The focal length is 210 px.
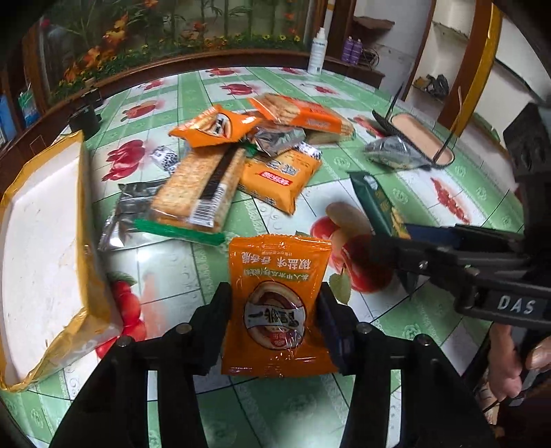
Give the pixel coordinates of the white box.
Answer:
(41, 241)

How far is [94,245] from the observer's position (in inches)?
4.94

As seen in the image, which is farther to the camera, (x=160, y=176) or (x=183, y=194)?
(x=160, y=176)

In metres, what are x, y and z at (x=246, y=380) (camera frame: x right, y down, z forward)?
(-0.017, 0.091, 0.106)

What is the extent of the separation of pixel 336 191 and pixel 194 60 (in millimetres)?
1249

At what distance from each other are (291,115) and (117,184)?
0.203 meters

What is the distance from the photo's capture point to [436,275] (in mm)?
86

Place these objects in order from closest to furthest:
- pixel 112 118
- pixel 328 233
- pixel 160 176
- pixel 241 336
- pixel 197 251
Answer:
pixel 241 336
pixel 197 251
pixel 328 233
pixel 160 176
pixel 112 118

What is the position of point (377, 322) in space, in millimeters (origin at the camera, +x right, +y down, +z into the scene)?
(77, 67, 134)

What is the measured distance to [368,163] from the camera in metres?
0.249

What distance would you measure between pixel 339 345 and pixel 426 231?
0.395 ft

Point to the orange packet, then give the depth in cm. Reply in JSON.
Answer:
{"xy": [275, 303], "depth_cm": 11.1}

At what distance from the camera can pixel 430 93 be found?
808mm

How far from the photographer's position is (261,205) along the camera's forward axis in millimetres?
185

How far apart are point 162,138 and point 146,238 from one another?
0.165 m

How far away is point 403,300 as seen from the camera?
5.71 inches

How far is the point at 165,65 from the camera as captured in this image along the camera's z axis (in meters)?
0.788

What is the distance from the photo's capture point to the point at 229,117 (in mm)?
167

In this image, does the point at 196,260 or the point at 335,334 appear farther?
the point at 196,260
